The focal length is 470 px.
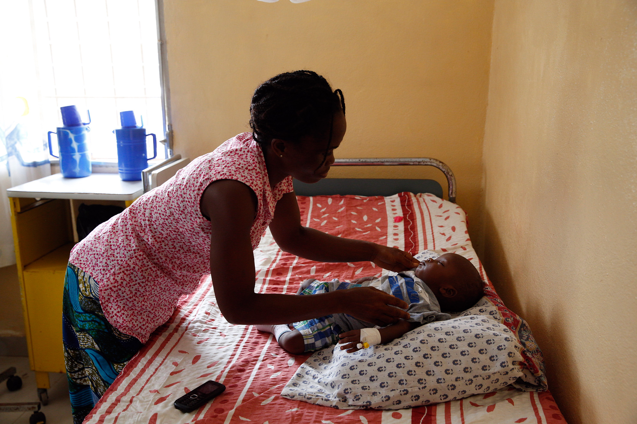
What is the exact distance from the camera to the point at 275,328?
1589 millimetres

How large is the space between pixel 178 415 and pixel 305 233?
0.67m

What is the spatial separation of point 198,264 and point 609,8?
125cm

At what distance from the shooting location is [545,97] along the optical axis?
1623 millimetres

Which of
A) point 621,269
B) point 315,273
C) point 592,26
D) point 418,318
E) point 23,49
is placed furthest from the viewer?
point 23,49

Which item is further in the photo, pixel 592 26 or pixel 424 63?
pixel 424 63

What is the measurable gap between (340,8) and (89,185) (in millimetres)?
1717

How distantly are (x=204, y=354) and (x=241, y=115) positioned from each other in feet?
5.87

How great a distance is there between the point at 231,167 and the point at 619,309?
3.05 feet

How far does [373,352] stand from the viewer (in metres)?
1.33

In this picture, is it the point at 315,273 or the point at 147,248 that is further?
the point at 315,273

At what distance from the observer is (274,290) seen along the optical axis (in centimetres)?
190

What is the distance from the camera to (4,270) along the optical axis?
3.02 meters

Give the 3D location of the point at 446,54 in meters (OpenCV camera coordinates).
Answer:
(0.73, -0.90, 2.70)

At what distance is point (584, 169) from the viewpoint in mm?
1247

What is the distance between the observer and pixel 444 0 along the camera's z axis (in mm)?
2637

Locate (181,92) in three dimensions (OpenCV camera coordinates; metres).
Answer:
(-0.85, -0.74, 2.92)

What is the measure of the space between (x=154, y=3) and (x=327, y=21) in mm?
1038

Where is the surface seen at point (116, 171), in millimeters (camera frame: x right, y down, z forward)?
(-1282, -257, 3010)

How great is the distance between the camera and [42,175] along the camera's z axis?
2.86 m

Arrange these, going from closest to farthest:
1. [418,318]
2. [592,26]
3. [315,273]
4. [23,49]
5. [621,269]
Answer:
[621,269] < [592,26] < [418,318] < [315,273] < [23,49]

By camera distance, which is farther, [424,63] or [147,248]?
[424,63]

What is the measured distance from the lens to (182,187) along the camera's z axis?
1.19 m
